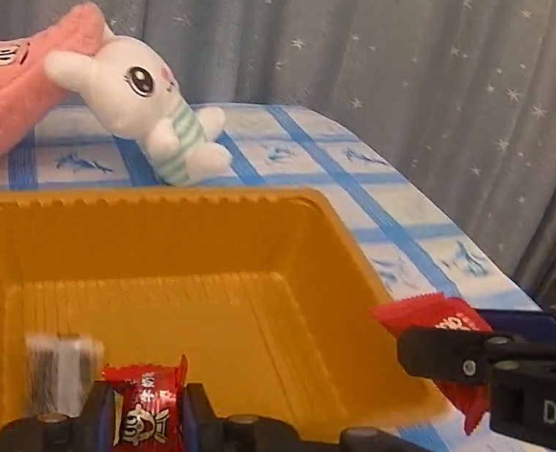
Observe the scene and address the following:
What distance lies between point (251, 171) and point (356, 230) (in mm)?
137

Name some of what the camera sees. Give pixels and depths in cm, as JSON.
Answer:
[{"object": "white rabbit plush", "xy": [151, 100], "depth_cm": 45.9}, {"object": "orange plastic tray", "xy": [318, 232], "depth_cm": 40.7}, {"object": "dark striped snack packet", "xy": [56, 378], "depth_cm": 27.8}, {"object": "small red candy", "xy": [147, 421], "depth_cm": 13.5}]

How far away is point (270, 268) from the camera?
433 mm

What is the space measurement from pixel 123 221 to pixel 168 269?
2.07 inches

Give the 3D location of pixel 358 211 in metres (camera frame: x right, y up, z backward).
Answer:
(0.085, 0.016, -0.567)

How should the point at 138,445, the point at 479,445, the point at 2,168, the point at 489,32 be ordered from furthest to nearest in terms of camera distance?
the point at 489,32, the point at 2,168, the point at 479,445, the point at 138,445

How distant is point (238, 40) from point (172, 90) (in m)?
0.258

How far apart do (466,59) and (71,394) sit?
1.000 m

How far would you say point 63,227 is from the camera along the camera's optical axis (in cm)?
35.4

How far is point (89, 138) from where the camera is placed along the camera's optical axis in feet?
1.901

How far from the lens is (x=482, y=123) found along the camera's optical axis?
1107 millimetres

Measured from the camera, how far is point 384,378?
0.322 meters

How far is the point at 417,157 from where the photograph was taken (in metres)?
1.149

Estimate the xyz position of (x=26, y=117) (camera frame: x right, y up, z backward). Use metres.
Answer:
(-0.226, 0.103, -0.454)

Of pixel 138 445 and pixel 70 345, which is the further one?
pixel 70 345

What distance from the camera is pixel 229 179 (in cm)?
56.6

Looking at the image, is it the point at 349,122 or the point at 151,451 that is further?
the point at 349,122

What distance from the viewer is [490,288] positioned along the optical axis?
50.5 centimetres
